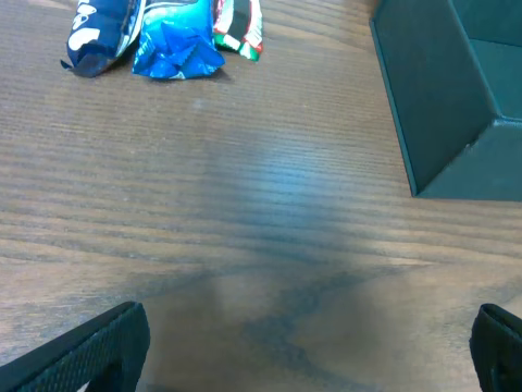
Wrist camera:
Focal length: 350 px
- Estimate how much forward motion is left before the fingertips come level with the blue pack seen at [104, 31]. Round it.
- To be level with the blue pack seen at [104, 31], the gripper must still advance 15cm.
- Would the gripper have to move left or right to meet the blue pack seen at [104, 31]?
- To center on the blue pack seen at [104, 31], the arm must translate left.
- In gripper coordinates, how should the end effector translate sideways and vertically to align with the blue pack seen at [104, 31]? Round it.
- The alignment correction needed for the blue pack seen at [104, 31] in the gripper's frame is 12cm to the left and 7cm up.
